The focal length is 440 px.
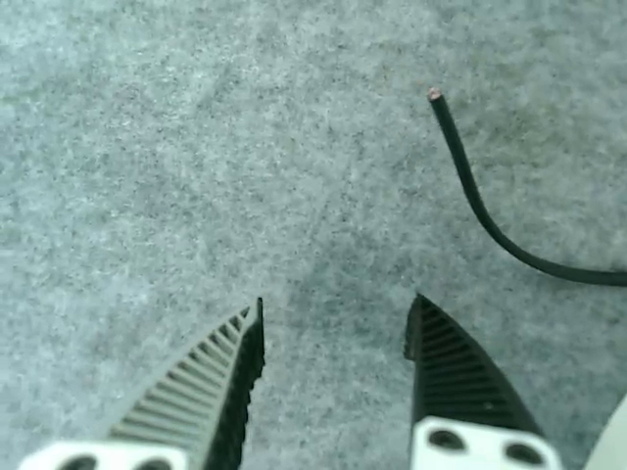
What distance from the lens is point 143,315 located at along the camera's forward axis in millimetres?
165

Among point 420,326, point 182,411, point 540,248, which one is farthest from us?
point 540,248

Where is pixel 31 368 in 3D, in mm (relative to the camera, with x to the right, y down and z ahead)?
(-99, 50, 163)

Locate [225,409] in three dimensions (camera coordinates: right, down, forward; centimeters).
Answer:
(-1.6, 3.6, 8.9)

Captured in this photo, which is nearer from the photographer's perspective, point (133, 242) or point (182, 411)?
point (182, 411)

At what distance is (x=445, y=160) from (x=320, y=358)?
0.288ft

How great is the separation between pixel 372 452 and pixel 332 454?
0.014 meters

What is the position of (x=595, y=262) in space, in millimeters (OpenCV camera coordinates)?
(106, 11, 163)

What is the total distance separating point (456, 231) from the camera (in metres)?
0.167

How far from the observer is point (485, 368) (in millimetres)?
101

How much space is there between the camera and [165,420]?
0.084 meters

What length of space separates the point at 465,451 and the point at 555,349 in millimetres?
104

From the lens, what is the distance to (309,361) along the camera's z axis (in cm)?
16.1

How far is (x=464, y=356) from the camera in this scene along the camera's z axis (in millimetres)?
106

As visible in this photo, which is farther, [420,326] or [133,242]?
[133,242]

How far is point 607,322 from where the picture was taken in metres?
0.161

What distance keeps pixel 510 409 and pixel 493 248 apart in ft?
0.283

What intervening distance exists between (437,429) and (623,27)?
0.578 ft

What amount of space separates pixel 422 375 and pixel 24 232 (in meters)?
0.151

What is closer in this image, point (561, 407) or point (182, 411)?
point (182, 411)

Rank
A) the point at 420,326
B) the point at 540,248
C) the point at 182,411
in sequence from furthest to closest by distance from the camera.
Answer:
the point at 540,248
the point at 420,326
the point at 182,411

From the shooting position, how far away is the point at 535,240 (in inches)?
6.50

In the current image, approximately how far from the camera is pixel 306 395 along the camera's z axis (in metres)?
0.159
